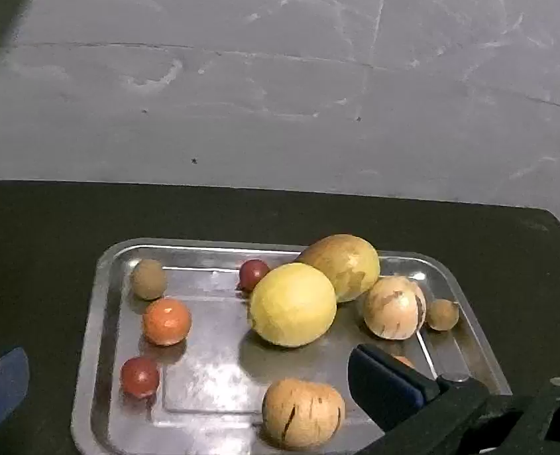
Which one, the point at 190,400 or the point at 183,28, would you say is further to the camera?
the point at 183,28

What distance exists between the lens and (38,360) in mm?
283

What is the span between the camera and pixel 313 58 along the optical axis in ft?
1.401

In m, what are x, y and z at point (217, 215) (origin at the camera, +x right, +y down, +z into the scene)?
(-0.057, -0.011, 0.448)

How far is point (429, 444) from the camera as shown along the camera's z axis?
3.01 inches

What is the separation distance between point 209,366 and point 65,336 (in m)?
0.100

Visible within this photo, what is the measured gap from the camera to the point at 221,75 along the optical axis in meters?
0.420

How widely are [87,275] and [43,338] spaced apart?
0.069 m

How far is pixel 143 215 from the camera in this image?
0.427 meters

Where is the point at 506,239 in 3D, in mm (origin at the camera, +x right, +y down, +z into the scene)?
(255, 13, 510)

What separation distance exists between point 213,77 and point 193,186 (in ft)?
0.373

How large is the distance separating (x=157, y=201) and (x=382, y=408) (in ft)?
1.197

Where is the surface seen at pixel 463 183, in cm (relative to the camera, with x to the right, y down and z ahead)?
(21.6, -5.0, 54.7)

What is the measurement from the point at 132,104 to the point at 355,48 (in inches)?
8.23

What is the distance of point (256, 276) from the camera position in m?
0.367

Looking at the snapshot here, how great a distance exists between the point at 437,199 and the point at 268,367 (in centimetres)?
32.5

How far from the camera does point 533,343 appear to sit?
38.5 centimetres

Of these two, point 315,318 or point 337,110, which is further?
point 337,110

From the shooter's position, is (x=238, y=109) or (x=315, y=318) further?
(x=238, y=109)

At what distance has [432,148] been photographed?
1.676 ft

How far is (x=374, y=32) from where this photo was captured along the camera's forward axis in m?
0.422
